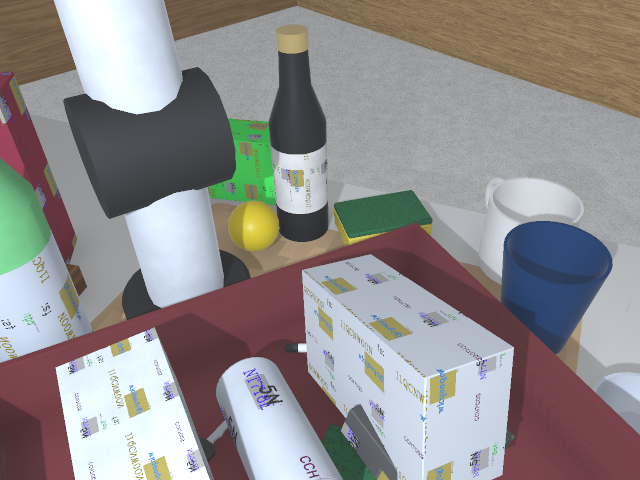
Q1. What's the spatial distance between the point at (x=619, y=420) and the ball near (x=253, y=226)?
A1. About 0.375 m

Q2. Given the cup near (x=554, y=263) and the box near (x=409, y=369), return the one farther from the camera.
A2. The cup

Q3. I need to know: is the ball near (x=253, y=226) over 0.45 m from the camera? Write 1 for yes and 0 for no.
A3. 1

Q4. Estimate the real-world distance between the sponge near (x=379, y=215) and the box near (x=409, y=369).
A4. About 0.331 m

